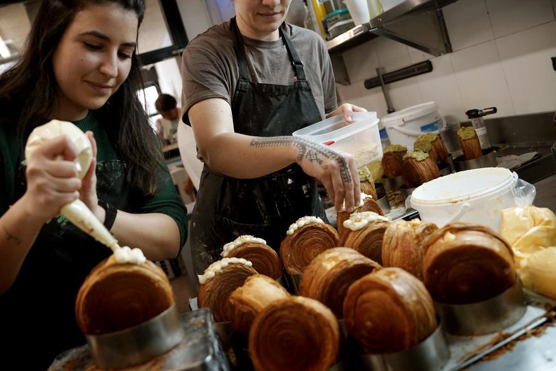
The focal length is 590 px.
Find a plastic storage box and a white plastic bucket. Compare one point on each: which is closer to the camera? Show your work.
Plastic storage box: pixel (349, 136), depth: about 127.1 cm
White plastic bucket: pixel (467, 197), depth: about 99.1 cm
Comparison: 99.1 < 127.1
Answer: white plastic bucket
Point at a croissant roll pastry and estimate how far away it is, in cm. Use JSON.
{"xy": [388, 311], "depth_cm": 72.5}
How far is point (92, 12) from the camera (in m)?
1.062
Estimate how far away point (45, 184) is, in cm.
75.4
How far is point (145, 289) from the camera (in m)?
0.749
